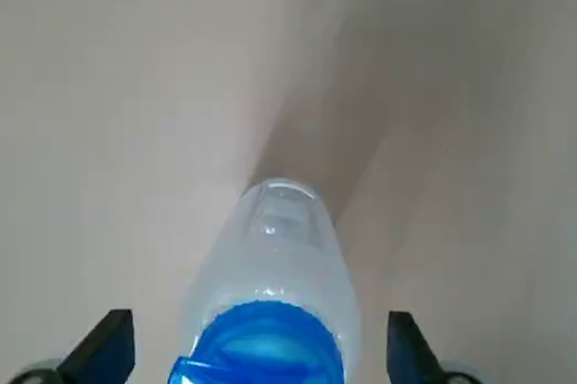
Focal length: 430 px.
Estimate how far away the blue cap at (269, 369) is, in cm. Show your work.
True size ≈ 6.3 cm
Endpoints: (173, 369), (342, 369)
Apparent size = 342 - 173 = 169 px
Distance from the camera = focal length × true size / apparent size = 430 × 6.3 / 169 = 16.0 cm
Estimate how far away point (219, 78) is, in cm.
38.1
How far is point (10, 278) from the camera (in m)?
0.406
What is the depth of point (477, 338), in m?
0.417
